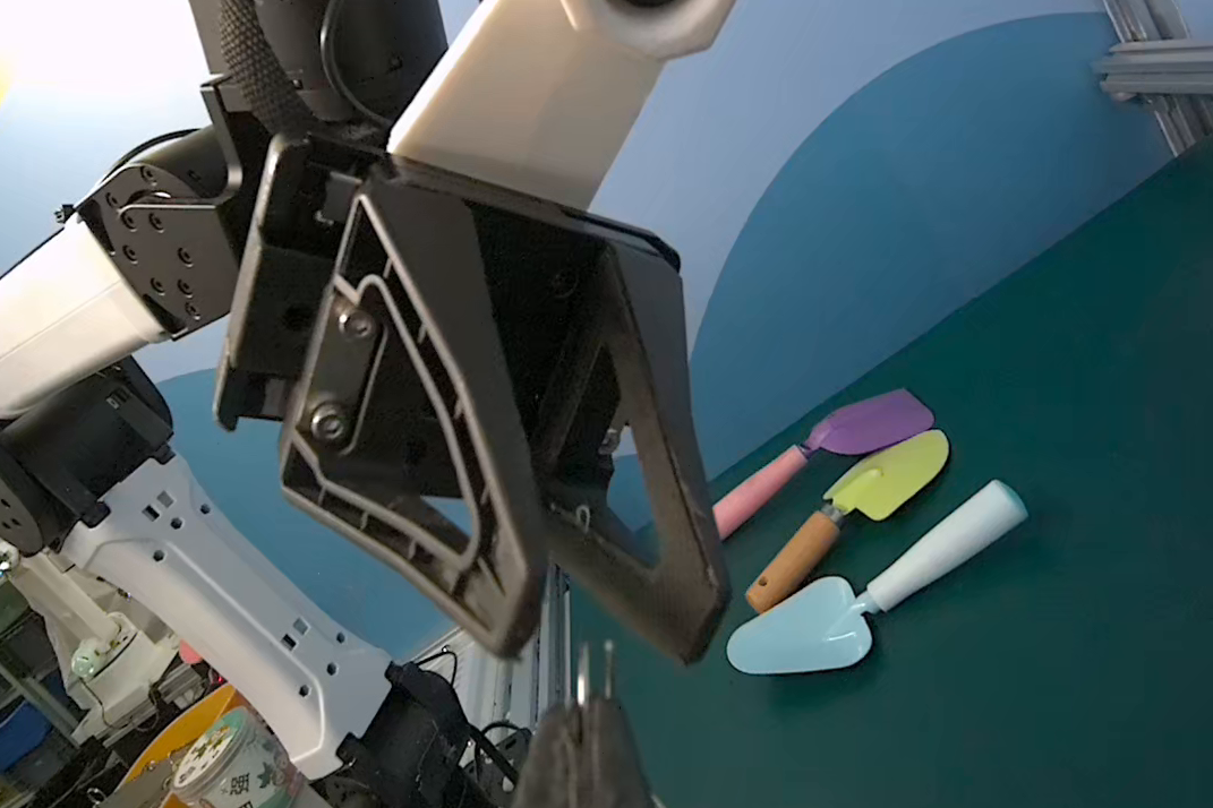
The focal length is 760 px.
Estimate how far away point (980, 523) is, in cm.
45.4
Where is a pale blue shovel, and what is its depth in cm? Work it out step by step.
Position in the image: (810, 635)
Edges: (750, 673), (1025, 507)
Apparent size = sqrt((1025 - 750)^2 + (673 - 507)^2) = 321 px
Physical size: about 19.1 cm
Depth = focal length * physical size / apparent size = 760 * 19.1 / 321 = 45.2 cm
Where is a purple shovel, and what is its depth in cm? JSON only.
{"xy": [863, 428], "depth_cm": 62.5}
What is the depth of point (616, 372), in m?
0.172
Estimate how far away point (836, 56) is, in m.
0.690
